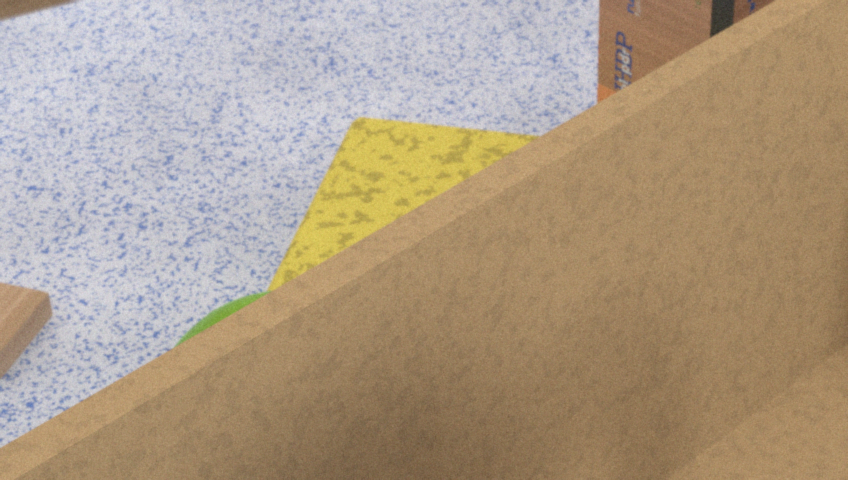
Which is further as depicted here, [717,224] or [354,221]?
[354,221]

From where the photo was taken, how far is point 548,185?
15.96 inches

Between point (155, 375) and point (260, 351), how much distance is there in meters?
0.021

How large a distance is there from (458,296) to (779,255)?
0.120 metres

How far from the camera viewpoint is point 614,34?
52.0 cm

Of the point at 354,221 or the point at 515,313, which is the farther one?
the point at 354,221

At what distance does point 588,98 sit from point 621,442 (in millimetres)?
199

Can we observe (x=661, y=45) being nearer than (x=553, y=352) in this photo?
No

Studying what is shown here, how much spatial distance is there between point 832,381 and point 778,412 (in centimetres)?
2.0

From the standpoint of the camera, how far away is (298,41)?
26.83 inches

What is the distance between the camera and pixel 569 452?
1.496ft

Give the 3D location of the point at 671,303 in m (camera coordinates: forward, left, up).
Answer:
(0.460, -0.058, -0.015)

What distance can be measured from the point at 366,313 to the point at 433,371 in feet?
0.098

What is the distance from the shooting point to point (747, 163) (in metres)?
0.458

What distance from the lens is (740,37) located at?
0.440m

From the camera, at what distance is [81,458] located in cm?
34.1

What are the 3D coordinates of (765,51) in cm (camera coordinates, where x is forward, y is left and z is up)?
(44.3, -7.7, 4.2)

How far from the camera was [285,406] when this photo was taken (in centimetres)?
37.5

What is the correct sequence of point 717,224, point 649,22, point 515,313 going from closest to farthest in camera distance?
point 515,313, point 717,224, point 649,22

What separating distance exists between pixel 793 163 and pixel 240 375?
6.73 inches

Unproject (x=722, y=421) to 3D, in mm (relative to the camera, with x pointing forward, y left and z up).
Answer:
(503, -76, -46)

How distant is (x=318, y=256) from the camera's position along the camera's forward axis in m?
0.519

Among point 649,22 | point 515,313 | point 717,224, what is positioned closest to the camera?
point 515,313
